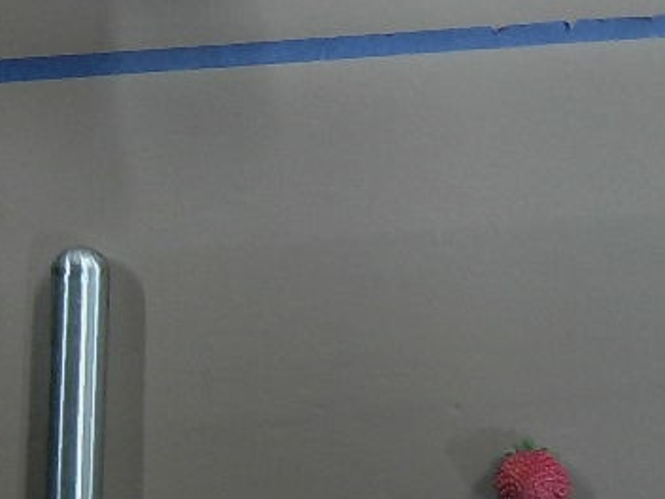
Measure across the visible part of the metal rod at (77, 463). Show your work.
Real size ≈ 2.0 cm
Edge pixels: (50, 462), (101, 464)
Apparent size = sqrt((101 - 50)^2 + (464 - 462)^2) = 51 px
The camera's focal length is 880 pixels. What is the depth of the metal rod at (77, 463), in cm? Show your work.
Depth = focal length * real size / apparent size = 880 * 2.0 / 51 = 34.5 cm
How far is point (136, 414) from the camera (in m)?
0.376
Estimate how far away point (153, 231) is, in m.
0.376
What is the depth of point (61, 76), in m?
0.375
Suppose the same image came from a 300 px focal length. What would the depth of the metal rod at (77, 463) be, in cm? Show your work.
Depth = focal length * real size / apparent size = 300 * 2.0 / 51 = 11.8 cm
